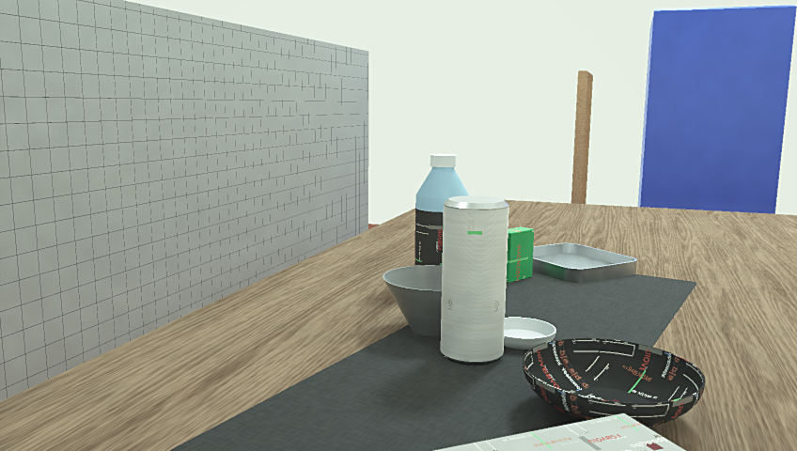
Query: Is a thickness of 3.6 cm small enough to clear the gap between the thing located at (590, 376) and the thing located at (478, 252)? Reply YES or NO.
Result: YES.
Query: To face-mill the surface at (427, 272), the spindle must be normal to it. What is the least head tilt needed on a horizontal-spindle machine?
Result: 27 deg.
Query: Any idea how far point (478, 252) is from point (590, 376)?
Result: 12.5 cm.
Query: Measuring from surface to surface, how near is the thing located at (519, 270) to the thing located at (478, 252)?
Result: 23.0 cm.
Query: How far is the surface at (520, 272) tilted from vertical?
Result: 0 deg.
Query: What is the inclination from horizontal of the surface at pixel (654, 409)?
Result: 80 deg.
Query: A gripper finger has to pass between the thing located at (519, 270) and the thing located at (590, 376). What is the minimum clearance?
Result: 29.8 cm.
